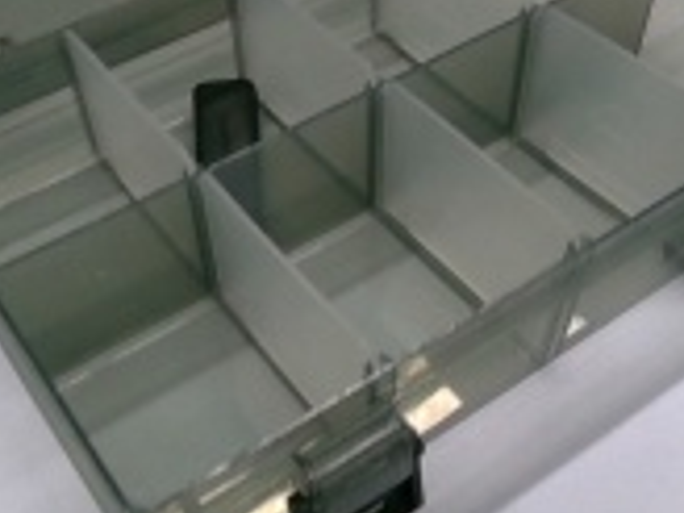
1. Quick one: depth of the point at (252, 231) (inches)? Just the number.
6.9
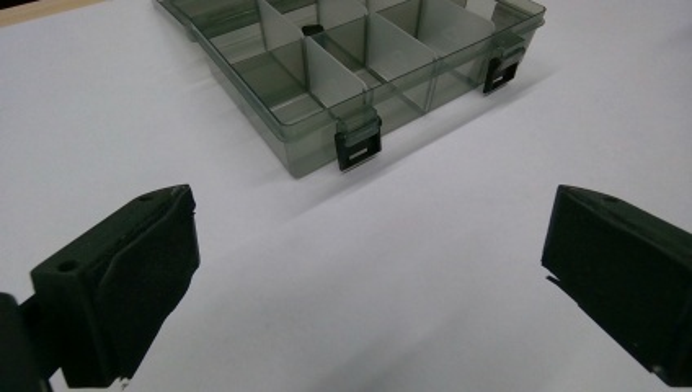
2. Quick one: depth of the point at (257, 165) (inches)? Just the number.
8.0
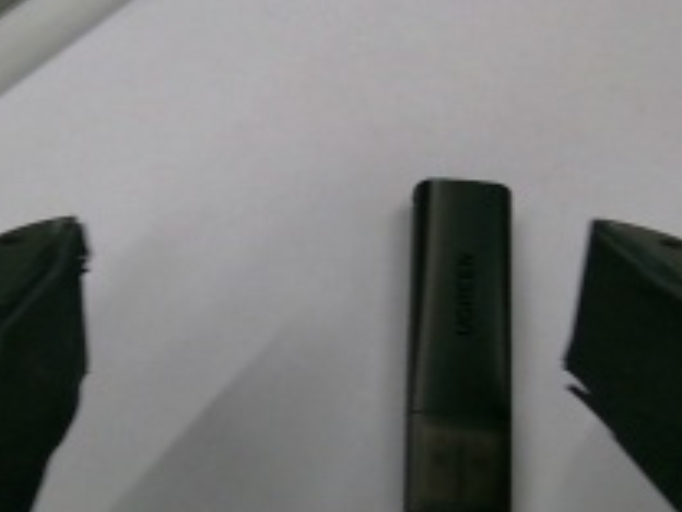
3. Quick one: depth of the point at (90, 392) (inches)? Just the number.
4.8
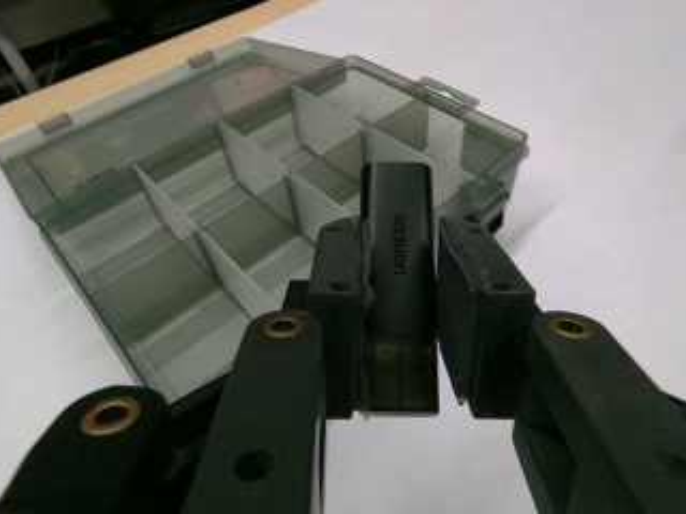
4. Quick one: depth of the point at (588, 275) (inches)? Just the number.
8.3
